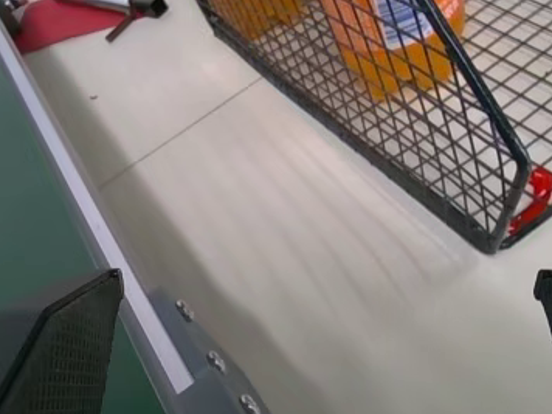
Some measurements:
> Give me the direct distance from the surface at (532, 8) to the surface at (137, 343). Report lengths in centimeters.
25.4
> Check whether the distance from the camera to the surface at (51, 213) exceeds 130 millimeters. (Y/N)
Y.
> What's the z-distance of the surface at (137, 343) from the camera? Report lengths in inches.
6.7
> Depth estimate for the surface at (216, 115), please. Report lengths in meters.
0.348
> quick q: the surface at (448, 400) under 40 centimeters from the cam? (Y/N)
Y.
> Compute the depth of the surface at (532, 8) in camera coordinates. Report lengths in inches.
12.1
